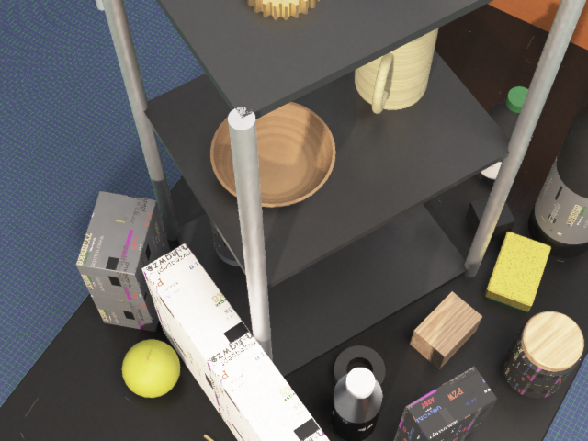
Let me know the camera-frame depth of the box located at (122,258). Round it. 104 cm
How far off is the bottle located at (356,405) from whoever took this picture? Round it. 101 cm
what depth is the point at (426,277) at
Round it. 121 cm
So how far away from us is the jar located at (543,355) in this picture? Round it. 106 cm
